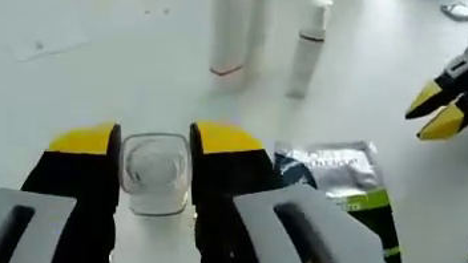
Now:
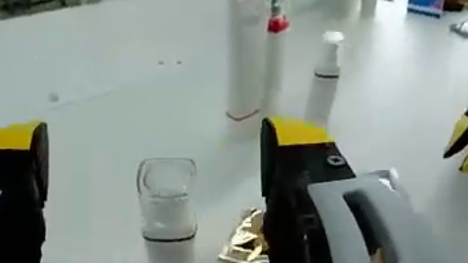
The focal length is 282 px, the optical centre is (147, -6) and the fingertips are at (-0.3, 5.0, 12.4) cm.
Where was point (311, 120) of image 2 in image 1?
[293, 81]
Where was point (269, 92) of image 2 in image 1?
[253, 49]
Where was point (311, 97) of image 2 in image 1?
[295, 58]
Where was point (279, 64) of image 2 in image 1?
[266, 20]
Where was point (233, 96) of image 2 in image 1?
[216, 51]
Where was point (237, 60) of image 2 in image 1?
[223, 16]
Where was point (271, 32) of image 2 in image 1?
out of view
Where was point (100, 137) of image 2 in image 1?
[82, 87]
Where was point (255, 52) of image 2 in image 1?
[241, 8]
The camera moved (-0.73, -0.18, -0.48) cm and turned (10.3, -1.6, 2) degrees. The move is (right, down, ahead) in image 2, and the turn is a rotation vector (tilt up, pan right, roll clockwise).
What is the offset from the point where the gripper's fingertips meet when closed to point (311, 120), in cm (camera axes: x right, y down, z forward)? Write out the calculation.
Same point in image 1: (293, 81)
Lens distortion: too large to triangulate
Depth by eye ~ 25.6 cm
Right of the camera ~ 18.6 cm
Down from the camera ~ 14.3 cm
Offset = (right, down, depth) - fingertips = (18.6, 14.3, 25.6) - (-0.3, 5.0, 12.4) = (18.9, 9.3, 13.2) cm
If I closed now, would that point be between the fingertips? no
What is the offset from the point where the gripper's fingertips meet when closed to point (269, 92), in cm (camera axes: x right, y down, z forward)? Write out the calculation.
Same point in image 1: (253, 49)
Lens distortion: too large to triangulate
Depth by eye ~ 29.4 cm
Right of the camera ~ 14.3 cm
Down from the camera ~ 11.5 cm
Offset = (right, down, depth) - fingertips = (14.3, 11.5, 29.4) - (-0.3, 5.0, 12.4) = (14.6, 6.5, 17.0) cm
If I closed now, would that point be between the fingertips? no
